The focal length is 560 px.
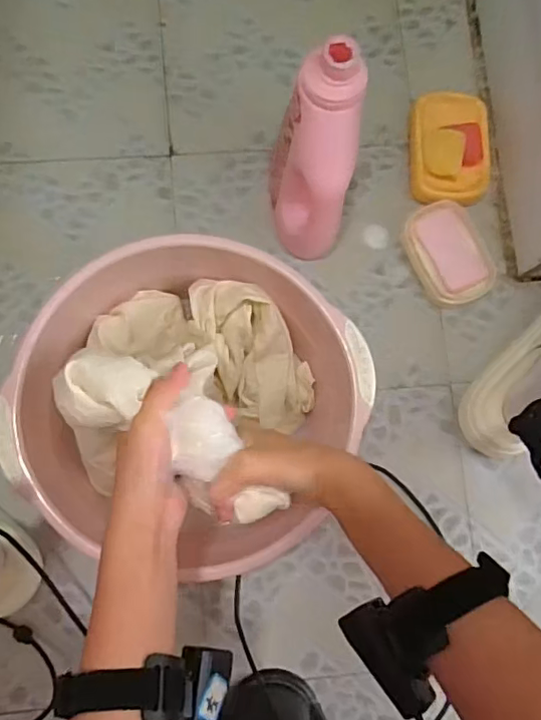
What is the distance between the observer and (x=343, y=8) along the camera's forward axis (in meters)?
0.734

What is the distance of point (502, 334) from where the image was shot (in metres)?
0.646

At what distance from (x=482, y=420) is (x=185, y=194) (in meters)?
0.431

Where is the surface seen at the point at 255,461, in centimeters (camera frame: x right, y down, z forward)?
(-1.1, 7.3, 39.4)

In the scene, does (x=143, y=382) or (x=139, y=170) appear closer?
(x=143, y=382)

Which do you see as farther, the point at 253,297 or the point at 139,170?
the point at 139,170

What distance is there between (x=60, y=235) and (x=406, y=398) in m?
0.443

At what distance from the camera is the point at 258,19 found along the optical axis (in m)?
0.724

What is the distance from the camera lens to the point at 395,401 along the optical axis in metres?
0.643

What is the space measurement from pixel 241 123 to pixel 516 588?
24.12 inches

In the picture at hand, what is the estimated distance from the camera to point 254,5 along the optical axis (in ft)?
2.389

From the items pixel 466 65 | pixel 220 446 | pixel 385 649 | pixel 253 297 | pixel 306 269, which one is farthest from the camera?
pixel 466 65

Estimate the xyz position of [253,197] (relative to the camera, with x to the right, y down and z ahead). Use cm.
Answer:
(-2.1, -19.5, 67.8)

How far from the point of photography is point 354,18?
2.414 ft

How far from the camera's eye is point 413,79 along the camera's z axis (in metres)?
0.734

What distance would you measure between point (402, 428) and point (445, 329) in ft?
0.417

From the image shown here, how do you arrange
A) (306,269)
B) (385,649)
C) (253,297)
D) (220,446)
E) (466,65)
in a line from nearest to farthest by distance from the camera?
(385,649) < (220,446) < (253,297) < (306,269) < (466,65)

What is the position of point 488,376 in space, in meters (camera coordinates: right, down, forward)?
(0.245, 0.020, 0.640)

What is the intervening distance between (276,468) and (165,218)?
0.388 m

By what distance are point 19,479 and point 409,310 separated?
458 millimetres

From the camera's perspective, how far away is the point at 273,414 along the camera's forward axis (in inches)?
22.95

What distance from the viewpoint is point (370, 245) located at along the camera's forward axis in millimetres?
678
